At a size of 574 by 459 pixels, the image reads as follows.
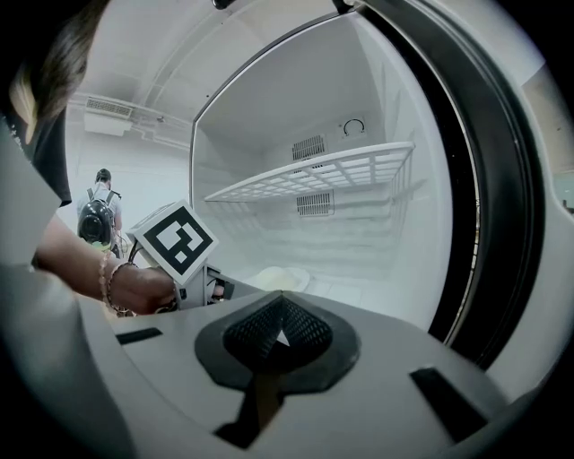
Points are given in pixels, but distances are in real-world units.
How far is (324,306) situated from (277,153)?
1.330ft

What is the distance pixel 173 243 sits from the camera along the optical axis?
104 millimetres

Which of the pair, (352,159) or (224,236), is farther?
(224,236)

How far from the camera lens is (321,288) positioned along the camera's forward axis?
261mm

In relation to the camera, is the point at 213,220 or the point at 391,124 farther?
the point at 213,220

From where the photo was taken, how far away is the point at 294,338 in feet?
0.279

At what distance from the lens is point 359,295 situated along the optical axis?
21.5cm

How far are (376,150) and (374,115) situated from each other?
0.712 ft

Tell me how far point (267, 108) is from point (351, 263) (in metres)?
0.393

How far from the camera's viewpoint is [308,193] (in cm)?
33.7

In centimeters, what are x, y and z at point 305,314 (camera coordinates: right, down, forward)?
(1.2, 5.5, 7.7)

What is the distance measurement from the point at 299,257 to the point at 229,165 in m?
0.317

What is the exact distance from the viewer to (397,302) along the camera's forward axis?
13.4 cm

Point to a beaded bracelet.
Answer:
(110, 284)

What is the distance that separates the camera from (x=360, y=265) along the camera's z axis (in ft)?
0.912

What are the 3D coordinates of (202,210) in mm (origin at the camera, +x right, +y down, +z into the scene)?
(-192, -40, 282)

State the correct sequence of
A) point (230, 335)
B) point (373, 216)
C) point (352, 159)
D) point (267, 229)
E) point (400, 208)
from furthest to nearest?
point (267, 229) → point (373, 216) → point (400, 208) → point (352, 159) → point (230, 335)

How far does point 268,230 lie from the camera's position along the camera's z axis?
0.423m
